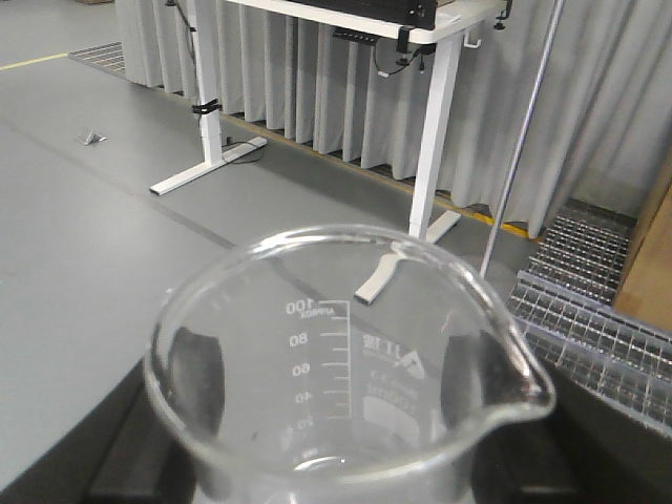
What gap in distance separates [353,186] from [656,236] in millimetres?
1275

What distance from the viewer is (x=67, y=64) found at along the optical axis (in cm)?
341.6

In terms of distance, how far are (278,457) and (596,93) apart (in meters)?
1.944

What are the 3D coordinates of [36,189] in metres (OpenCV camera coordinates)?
(-1.234, -0.189, 2.158)

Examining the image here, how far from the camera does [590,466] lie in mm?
78

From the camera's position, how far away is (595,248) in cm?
168.7

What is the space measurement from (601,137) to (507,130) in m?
0.317

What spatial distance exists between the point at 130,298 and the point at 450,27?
1.234 m

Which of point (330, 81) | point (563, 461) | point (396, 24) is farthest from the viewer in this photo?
point (330, 81)

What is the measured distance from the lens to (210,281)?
0.115 m

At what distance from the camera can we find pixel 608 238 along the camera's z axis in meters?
1.735

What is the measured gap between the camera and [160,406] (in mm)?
90

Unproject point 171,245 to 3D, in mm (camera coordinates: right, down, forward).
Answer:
(-597, 36, 1896)

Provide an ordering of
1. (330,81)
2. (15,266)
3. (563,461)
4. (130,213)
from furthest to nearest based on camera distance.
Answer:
(330,81) > (130,213) > (15,266) > (563,461)

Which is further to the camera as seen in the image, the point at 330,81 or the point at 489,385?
the point at 330,81

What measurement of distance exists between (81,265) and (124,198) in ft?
1.412

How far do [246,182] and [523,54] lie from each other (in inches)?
47.92

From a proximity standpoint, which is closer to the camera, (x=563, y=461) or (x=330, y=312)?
(x=563, y=461)

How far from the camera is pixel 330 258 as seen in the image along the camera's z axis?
0.128m

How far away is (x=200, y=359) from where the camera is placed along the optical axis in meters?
0.105

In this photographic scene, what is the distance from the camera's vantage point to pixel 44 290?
1668 millimetres

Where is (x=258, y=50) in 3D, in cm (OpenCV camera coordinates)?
(-37.2, -89.5, 252.3)
